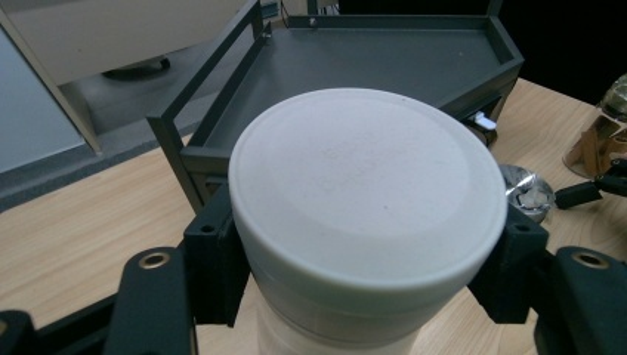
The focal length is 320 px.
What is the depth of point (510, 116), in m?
0.459
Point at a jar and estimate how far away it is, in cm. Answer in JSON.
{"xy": [365, 198], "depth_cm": 6.5}
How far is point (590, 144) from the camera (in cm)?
35.5
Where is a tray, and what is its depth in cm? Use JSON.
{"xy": [385, 62], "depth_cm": 36.7}
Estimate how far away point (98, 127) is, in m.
1.460
